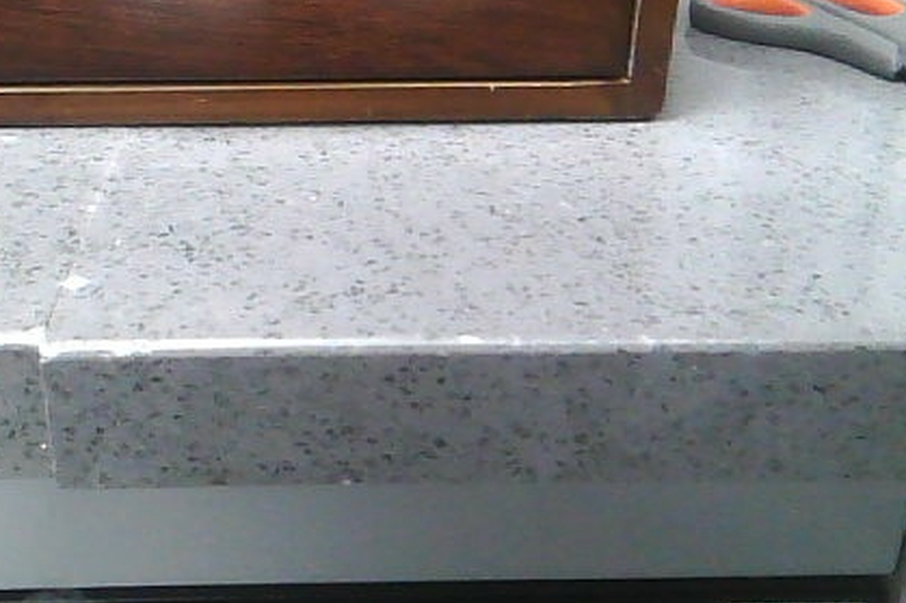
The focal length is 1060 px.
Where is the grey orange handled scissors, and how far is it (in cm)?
(773, 9), 43.7 cm
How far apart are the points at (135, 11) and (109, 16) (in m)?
0.008
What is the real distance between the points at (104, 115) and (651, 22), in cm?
17.6
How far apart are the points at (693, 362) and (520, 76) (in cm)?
12.6
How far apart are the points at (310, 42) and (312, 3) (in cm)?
1.3
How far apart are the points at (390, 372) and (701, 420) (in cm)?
7.3
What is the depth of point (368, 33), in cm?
33.7
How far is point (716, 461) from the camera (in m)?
0.248
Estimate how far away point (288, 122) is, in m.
0.347
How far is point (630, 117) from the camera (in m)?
0.343
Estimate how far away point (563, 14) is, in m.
0.333
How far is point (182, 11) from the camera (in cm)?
33.4
